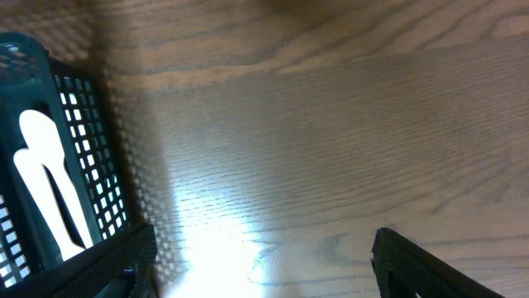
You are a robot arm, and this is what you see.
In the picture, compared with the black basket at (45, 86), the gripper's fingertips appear lower.
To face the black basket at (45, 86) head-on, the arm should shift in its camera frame up.
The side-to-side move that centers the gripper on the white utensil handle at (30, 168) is 21.9 cm left.
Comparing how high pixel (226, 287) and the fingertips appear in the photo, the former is lower.
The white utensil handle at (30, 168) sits 25.0 cm from the camera.
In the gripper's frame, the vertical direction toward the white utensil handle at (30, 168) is down.
